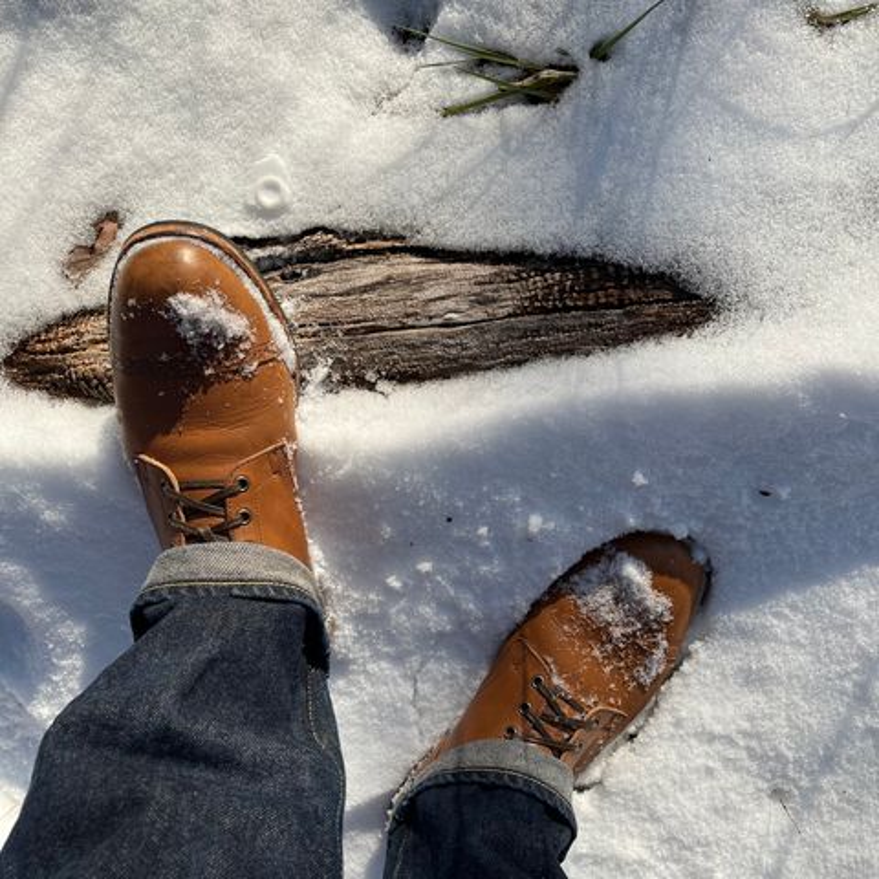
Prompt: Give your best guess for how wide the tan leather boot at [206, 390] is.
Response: About 11.0 cm.

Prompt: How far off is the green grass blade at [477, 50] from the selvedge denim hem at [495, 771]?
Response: It comes to 43.8 cm.

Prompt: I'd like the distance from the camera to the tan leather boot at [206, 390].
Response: The tan leather boot at [206, 390] sits about 85.8 cm away.

